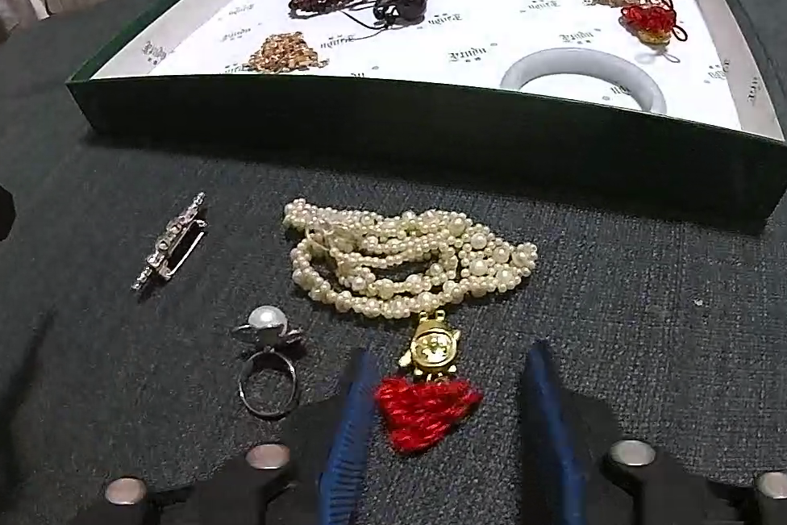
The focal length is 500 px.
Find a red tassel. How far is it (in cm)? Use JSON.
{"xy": [419, 413], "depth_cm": 11.6}
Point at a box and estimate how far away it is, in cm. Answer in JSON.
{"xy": [424, 100], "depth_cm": 15.4}
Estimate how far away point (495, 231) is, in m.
0.158
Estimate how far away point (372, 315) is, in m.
0.136
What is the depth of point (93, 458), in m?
0.111
